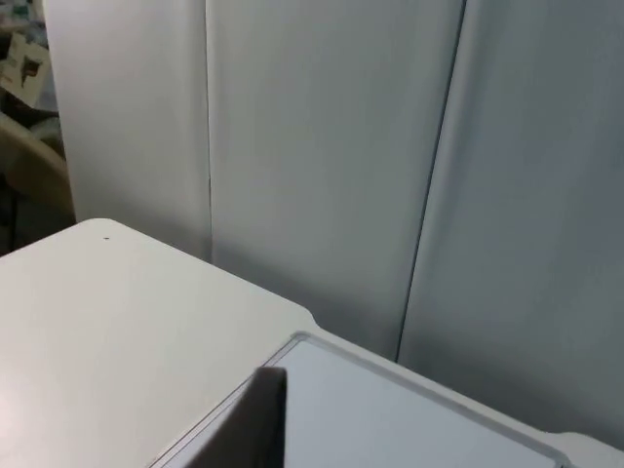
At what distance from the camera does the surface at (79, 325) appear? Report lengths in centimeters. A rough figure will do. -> 86cm
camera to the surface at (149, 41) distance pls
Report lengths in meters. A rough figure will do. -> 0.96m
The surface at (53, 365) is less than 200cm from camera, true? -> yes
